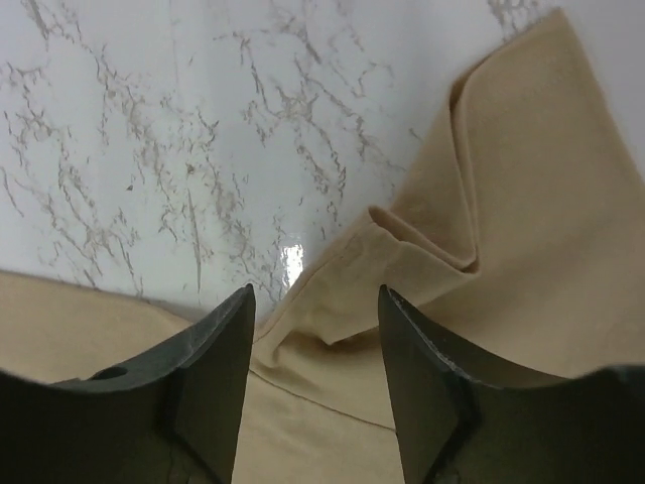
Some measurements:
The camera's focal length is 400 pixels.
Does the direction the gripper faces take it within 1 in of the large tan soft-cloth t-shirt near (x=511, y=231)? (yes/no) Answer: No.
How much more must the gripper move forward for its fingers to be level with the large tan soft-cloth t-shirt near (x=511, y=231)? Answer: Approx. 28 mm.
